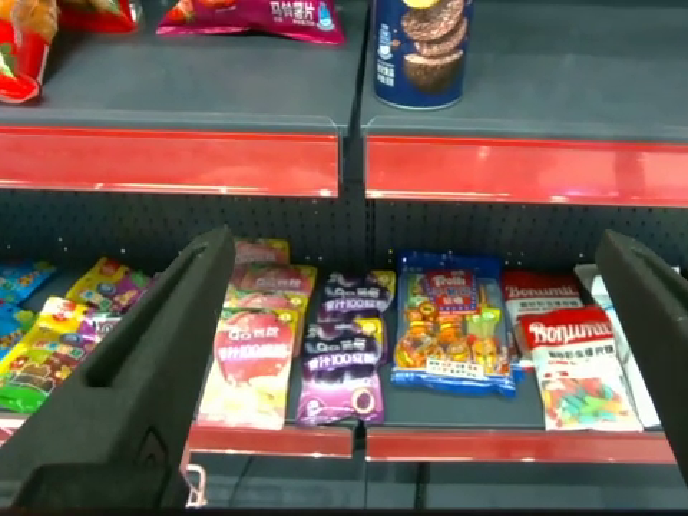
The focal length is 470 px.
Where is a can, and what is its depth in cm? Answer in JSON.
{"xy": [420, 27], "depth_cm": 28.3}
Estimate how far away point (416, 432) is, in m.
0.585
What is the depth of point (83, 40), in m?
0.408
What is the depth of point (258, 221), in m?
0.723
